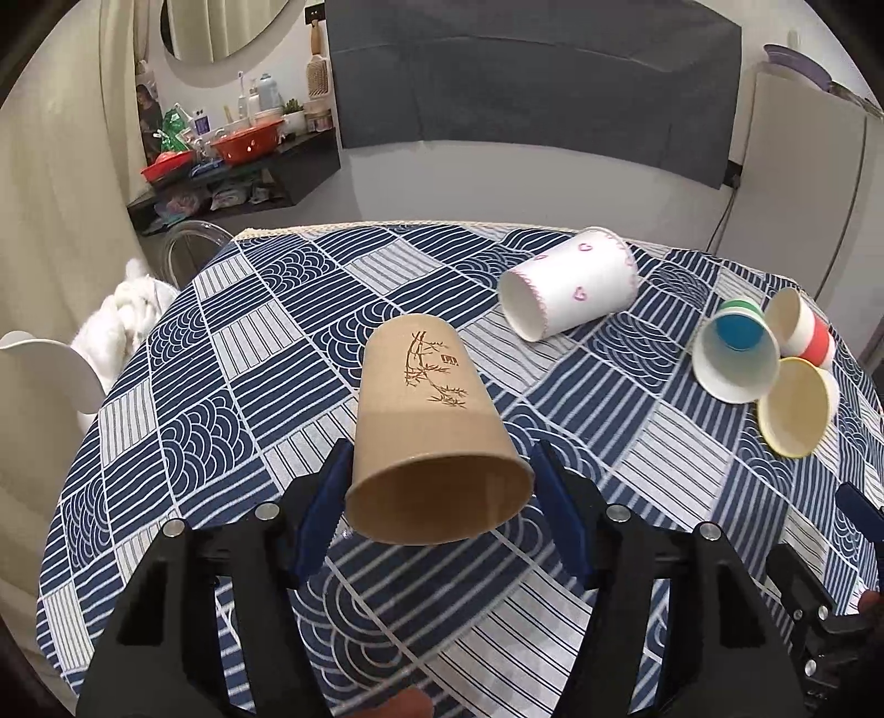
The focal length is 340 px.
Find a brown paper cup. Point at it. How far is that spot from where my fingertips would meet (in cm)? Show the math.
Where the fingertips would meet: at (440, 449), depth ≈ 13.1 cm
Brown paper cup: at (449, 495), depth ≈ 12.8 cm
Ahead = object depth - fingertip depth = 12.8 - 13.1 = -0.3 cm
Right of the fingertips ≈ 0.4 cm
Down from the fingertips ≈ 1.9 cm
Straight-line distance = √(ahead² + right² + down²) = √((-0.3)² + 0.4² + 1.9²) = 2.0 cm
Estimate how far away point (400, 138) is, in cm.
78.2
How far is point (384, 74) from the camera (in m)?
0.643
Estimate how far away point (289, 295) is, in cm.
29.4
